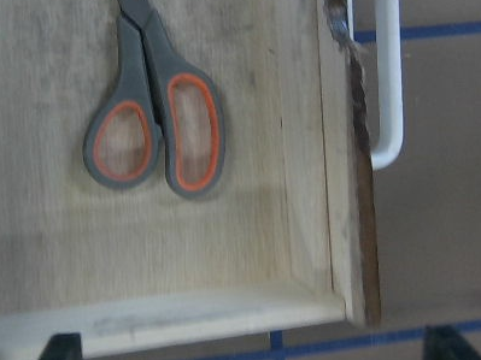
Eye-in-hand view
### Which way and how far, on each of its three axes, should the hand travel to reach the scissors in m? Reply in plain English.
The three-part move needed to put the fingertips on the scissors is 0.037 m to the left, 0.065 m up and 0.148 m forward.

